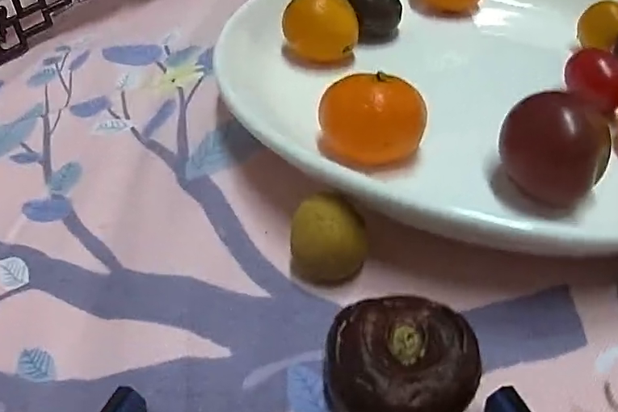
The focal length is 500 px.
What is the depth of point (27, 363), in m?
0.148
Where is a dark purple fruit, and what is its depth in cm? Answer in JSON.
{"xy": [401, 370], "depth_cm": 11.6}
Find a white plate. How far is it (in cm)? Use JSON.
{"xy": [472, 67], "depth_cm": 23.1}
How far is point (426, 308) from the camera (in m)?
0.127
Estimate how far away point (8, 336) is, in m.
0.157
